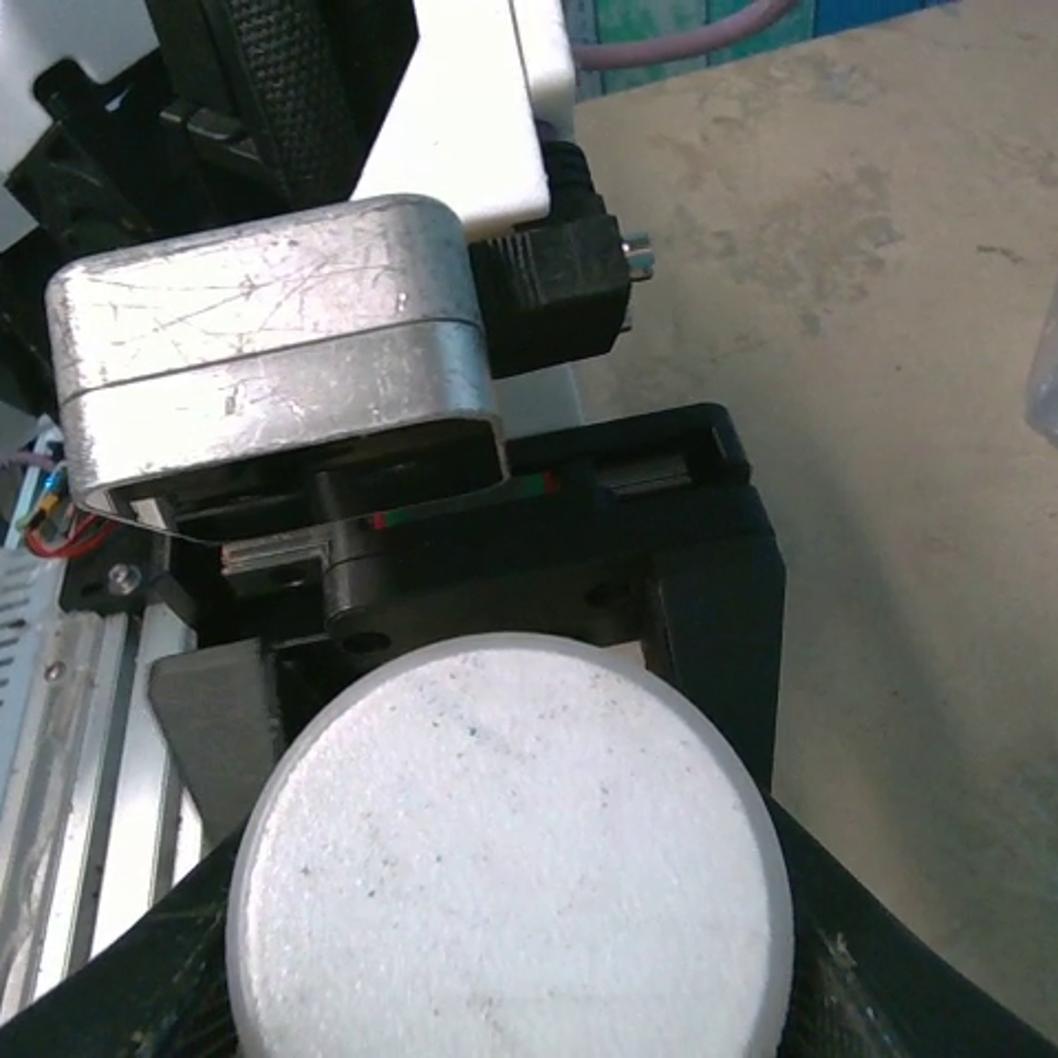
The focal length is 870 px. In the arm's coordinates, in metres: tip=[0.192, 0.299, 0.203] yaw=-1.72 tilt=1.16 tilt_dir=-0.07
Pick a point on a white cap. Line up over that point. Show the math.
White cap: pixel (505, 858)
Where the gripper would land: (518, 818)
Gap right in the picture ~ 0.005 m
Gap up in the picture ~ -0.014 m
Picture right, in the arm's axes = (cos(yaw), sin(yaw)) = (cos(-1.72), sin(-1.72)) = (-0.149, -0.989)
Picture up, in the arm's axes = (-sin(yaw), cos(yaw)) = (0.989, -0.149)
Move = gap right * picture right + gap up * picture up = 0.005 * (-0.149, -0.989) + (-0.014) * (0.989, -0.149) = (-0.015, -0.003) m
Goal = tip + move = (0.192, 0.299) + (-0.015, -0.003) = (0.177, 0.296) m
Length of the move = sqrt((-0.015)**2 + (-0.003)**2) = 0.015 m
Lined up before moving (within 0.02 m)? 0.015 < 0.02, so yes
